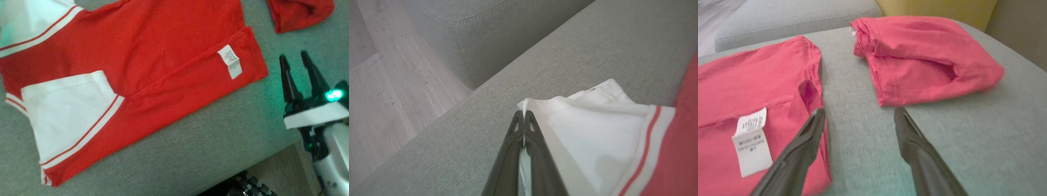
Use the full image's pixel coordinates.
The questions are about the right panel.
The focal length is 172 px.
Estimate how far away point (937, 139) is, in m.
0.15
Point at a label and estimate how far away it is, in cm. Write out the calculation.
Pixel: (750, 141)
Endpoints: (734, 144), (767, 141)
Span in the image = sqrt((767 - 734)^2 + (144 - 141)^2) = 33 px
Real span ≈ 2.6 cm
Depth = focal length * real span / span in the image = 172 * 2.6 / 33 = 13.6 cm
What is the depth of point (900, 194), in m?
0.12
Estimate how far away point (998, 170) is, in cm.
12.8
